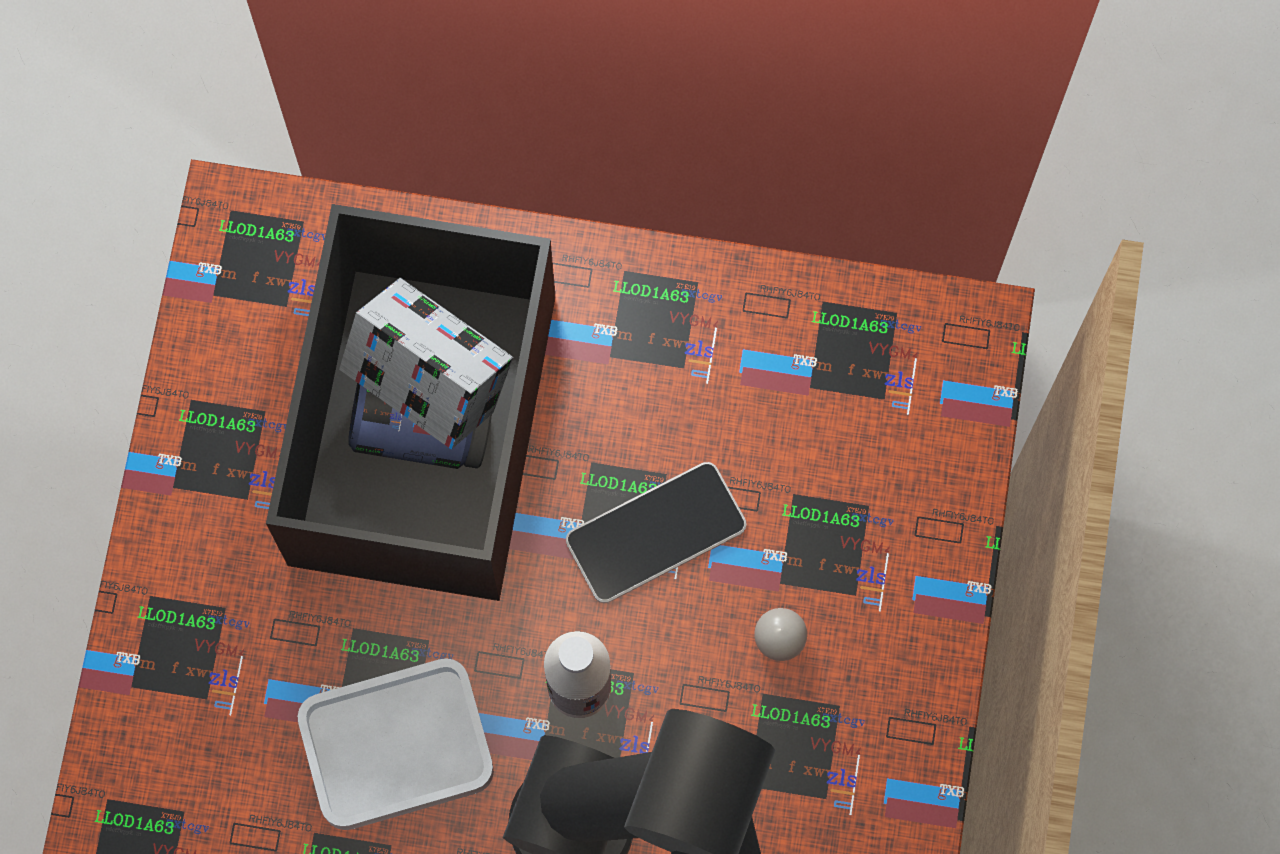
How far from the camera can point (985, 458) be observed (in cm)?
281.8

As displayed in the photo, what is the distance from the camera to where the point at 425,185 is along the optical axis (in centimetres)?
356.9

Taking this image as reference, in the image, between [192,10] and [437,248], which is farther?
[192,10]

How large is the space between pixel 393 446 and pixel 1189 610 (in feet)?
4.050

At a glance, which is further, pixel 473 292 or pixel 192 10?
pixel 192 10

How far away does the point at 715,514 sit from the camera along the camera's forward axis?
2.795 m

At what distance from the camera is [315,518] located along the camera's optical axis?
2.800 meters

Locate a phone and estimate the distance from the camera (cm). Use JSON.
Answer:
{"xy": [655, 532], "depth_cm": 279.1}

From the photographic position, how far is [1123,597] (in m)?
3.589

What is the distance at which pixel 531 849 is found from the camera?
8.485 ft

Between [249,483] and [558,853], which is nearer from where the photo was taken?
[558,853]

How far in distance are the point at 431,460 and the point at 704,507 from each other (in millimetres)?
258

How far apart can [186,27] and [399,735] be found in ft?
4.418

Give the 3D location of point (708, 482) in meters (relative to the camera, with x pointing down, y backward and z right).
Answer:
(0.052, -2.803, 0.064)

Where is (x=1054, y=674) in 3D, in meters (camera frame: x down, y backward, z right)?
(0.224, -2.723, 0.376)

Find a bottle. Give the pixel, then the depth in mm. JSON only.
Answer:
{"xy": [578, 674], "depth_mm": 2623}

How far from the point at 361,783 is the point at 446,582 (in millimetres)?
198

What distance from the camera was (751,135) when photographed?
324.0 cm

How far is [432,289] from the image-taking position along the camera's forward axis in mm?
2859
